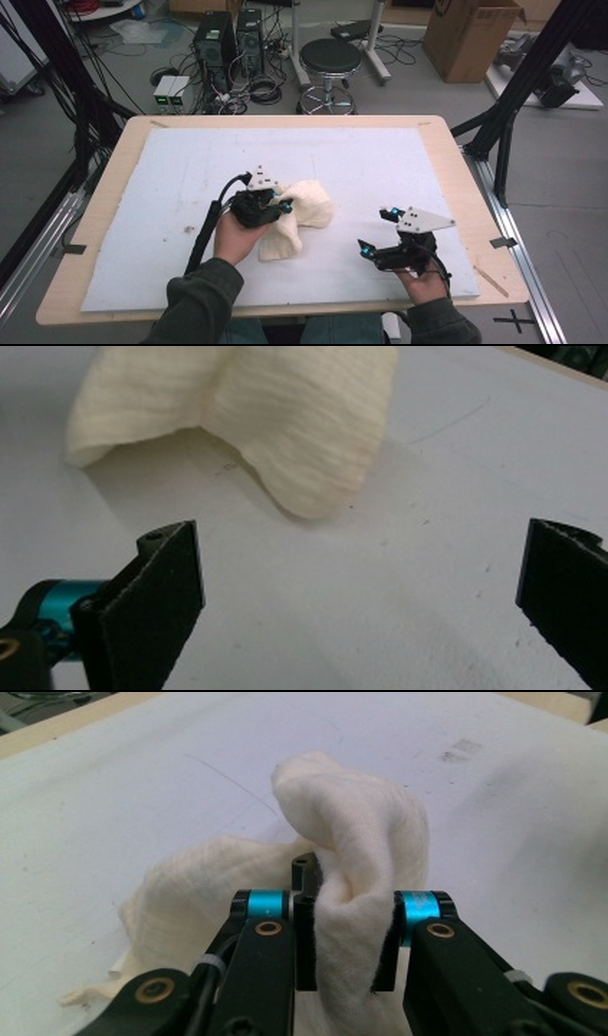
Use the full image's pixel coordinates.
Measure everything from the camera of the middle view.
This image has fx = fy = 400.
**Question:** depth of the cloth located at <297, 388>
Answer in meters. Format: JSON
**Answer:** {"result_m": 0.20}

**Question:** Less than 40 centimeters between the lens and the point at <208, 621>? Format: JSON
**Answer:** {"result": true}

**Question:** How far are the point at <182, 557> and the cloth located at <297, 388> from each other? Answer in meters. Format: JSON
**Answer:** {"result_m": 0.13}

